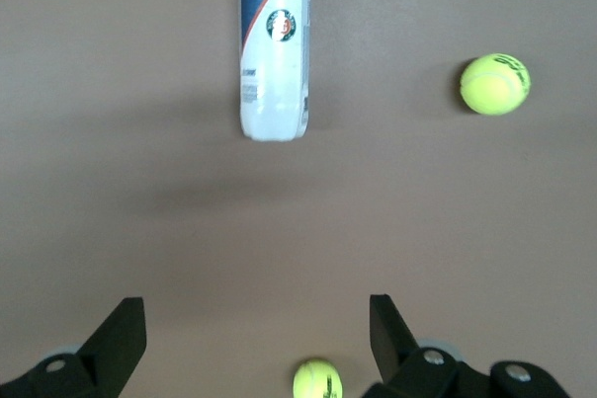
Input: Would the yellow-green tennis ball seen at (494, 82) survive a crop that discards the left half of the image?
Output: Yes
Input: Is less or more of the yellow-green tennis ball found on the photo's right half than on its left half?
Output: More
